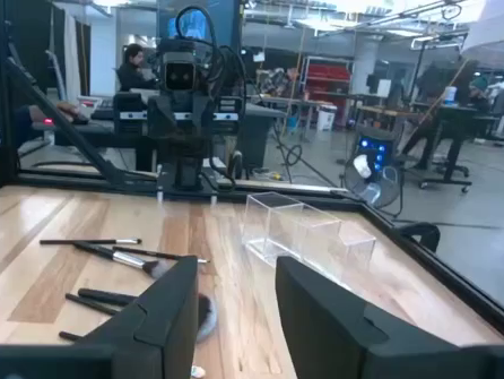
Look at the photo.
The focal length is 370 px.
Q: Of the two upright gridlines in a rule-of-thirds overlay, which one, left or right, is more distant from the silver ferrule near (122, 258)?
A: right
Q: From the camera's view, to sweep the thinner brush near (94, 249) away from the gripper, do you sweep to the left?
A: yes
